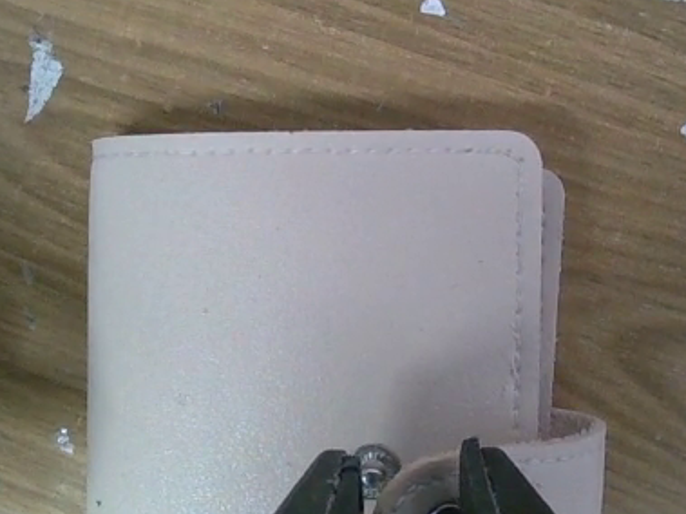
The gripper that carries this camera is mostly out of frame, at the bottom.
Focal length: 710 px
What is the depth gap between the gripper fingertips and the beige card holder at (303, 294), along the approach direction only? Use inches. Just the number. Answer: 0.9
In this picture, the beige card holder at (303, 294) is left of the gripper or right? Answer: left
